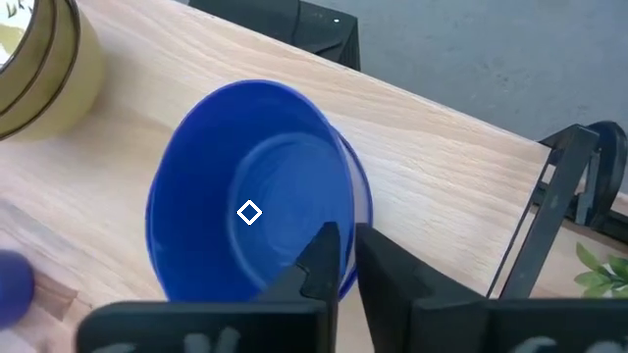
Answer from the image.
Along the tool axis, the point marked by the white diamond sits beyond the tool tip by 46 millimetres.
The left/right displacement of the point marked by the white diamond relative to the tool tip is 43 millimetres to the left.
